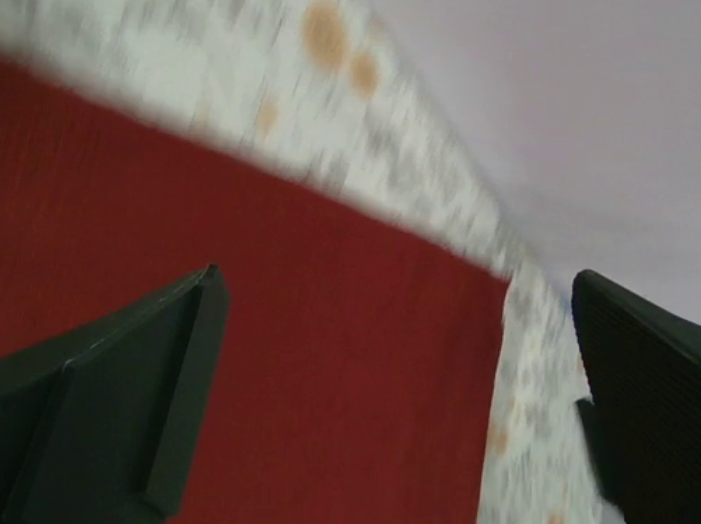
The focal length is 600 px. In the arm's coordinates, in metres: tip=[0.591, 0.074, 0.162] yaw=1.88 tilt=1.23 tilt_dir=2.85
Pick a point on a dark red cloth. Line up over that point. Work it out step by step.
Dark red cloth: at (10, 208)
Spot straight below the gripper: (77, 254)
Offset right in the image ≈ -0.024 m
Offset up in the image ≈ 0.017 m
Image right, in the arm's axes = (cos(yaw), sin(yaw)) = (cos(1.88), sin(1.88)) = (-0.304, 0.953)
Image up, in the arm's axes = (-sin(yaw), cos(yaw)) = (-0.953, -0.304)
Move = offset right × image right + offset up × image up = -0.024 × (-0.304, 0.953) + 0.017 × (-0.953, -0.304) = (-0.009, -0.028) m
Goal = tip + move = (0.591, 0.074) + (-0.009, -0.028) = (0.582, 0.046) m
Distance to move = √((-0.009)² + (-0.028)²) = 0.029 m
Lined up already (within 0.02 m)? 0.029 ≥ 0.02, so no
